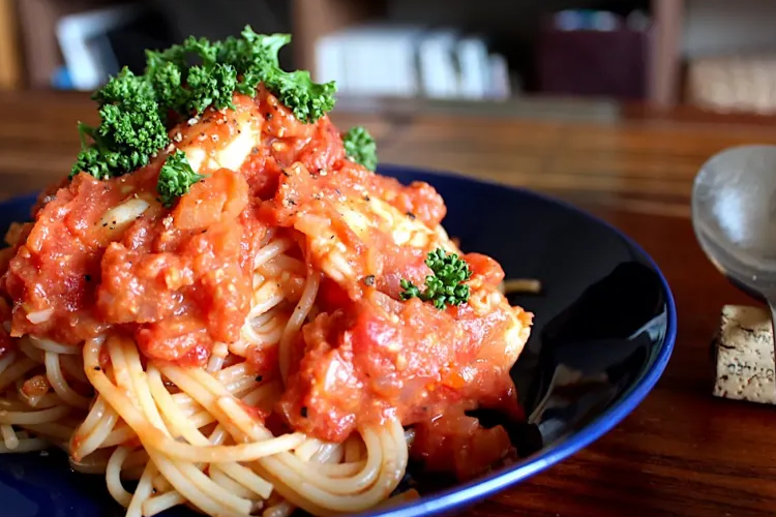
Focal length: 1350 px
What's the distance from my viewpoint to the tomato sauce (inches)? 13.3 in
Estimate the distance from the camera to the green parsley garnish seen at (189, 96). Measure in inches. 14.5 in
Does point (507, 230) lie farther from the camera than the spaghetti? yes
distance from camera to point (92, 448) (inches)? 13.5 in
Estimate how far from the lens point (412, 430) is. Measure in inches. 13.7 in
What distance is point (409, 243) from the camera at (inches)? 14.5 in
